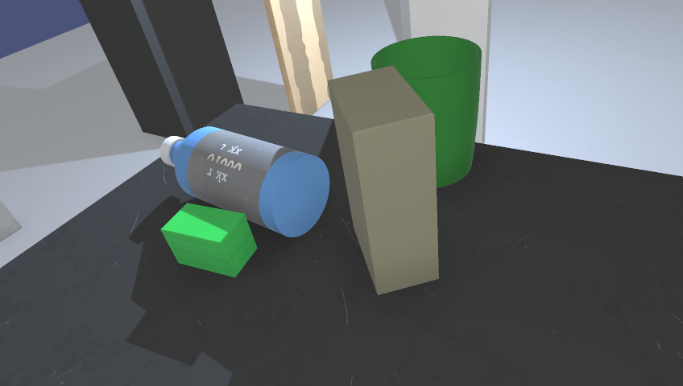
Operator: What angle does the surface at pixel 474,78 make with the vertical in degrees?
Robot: 1
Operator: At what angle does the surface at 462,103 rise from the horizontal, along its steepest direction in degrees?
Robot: 89
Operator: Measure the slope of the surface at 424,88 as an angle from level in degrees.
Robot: 90
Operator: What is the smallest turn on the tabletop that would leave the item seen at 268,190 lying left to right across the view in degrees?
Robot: 36
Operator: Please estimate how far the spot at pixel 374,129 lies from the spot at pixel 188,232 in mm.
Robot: 179
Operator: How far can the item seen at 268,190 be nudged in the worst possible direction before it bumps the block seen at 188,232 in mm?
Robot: 6
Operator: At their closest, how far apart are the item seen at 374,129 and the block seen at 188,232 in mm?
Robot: 81
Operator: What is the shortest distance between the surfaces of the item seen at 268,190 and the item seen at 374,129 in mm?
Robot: 33
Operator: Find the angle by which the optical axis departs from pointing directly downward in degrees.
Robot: 53
